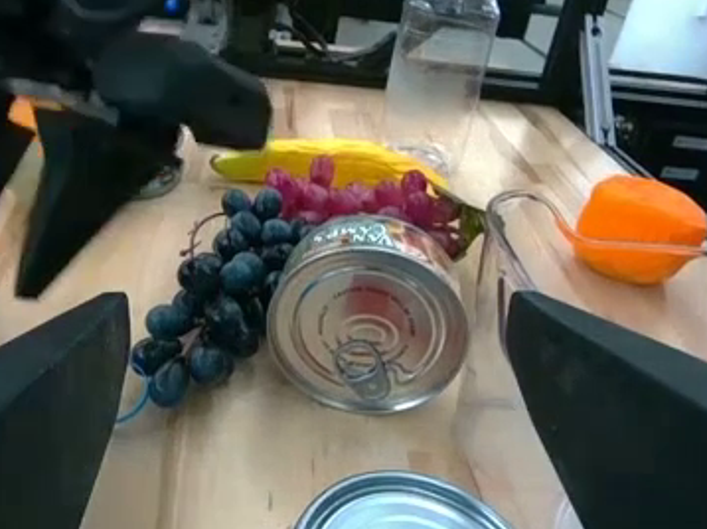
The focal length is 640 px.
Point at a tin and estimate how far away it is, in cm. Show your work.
Pixel: (366, 312)
Edges: (269, 313), (465, 313)
Size in pixels = 465 - 269 = 196 px
Actual size: about 8.1 cm
Distance = focal length * actual size / size in pixels = 640 * 8.1 / 196 = 26.4 cm
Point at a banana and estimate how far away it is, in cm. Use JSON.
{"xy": [370, 164], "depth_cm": 46.3}
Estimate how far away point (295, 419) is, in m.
0.282
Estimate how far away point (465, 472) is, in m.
0.266
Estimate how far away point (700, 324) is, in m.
0.381
